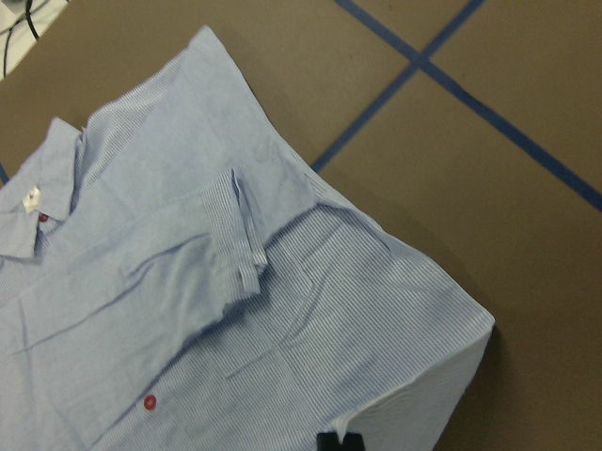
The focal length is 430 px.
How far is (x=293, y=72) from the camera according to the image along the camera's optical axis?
0.41 metres

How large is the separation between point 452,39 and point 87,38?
419mm

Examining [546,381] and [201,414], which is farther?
[201,414]

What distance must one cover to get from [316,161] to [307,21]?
142 mm

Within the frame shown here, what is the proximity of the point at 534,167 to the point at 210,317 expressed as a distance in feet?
0.93

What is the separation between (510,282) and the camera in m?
0.31

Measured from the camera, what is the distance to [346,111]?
383 mm

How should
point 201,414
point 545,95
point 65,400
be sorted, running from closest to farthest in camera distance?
point 545,95 < point 201,414 < point 65,400

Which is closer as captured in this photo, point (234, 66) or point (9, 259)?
point (234, 66)

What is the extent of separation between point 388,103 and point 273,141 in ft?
0.34

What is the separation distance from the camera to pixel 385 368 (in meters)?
0.33

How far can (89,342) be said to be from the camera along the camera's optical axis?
0.42 m

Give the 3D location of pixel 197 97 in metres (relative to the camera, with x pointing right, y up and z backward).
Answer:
(-0.105, 0.126, -0.433)

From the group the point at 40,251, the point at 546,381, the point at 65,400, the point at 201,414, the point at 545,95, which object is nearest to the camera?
the point at 546,381

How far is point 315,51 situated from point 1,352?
0.44m

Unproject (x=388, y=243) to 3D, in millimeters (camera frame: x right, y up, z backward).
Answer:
(68, -16, -345)

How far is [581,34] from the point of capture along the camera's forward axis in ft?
1.07

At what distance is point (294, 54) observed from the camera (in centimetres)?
41.3

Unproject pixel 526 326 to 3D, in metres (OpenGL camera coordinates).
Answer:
(0.156, -0.072, -0.303)

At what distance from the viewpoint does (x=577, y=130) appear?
12.45 inches

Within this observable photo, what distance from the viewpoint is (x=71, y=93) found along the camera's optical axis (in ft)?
1.67

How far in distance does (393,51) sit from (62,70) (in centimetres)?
39.6

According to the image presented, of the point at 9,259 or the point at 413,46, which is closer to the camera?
the point at 413,46
